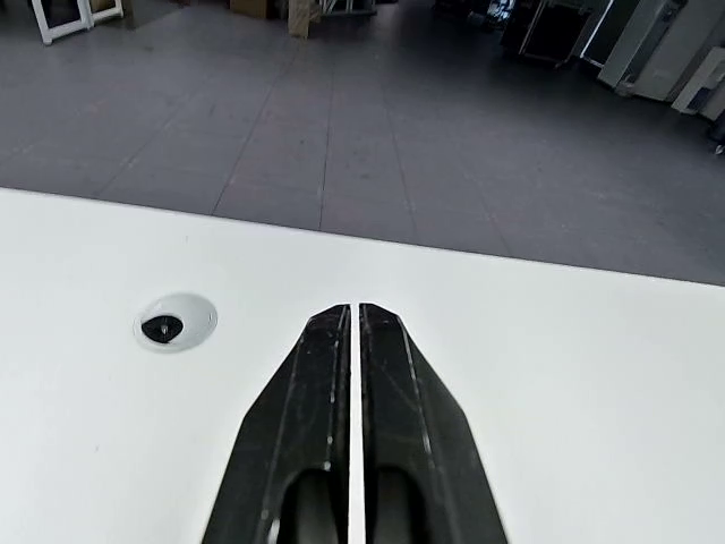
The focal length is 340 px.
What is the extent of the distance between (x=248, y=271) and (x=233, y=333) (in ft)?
0.24

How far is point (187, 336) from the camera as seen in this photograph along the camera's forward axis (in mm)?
277

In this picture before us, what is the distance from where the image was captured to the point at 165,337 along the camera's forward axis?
0.27m

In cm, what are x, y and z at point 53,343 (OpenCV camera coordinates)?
(-22.5, 3.7, 25.5)

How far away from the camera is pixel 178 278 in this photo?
1.025 feet

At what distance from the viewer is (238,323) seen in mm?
292

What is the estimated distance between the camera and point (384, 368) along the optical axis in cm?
6.5

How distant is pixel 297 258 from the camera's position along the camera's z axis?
355 mm

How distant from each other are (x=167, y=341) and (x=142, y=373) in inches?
1.15

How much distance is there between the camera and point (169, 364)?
258mm

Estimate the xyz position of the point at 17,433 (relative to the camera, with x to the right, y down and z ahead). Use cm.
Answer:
(-21.4, 8.8, 21.3)

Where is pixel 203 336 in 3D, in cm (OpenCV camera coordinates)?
(-12.5, 3.4, 27.9)

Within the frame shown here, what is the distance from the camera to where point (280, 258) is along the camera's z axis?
35.0 cm

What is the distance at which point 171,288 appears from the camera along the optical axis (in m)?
0.30
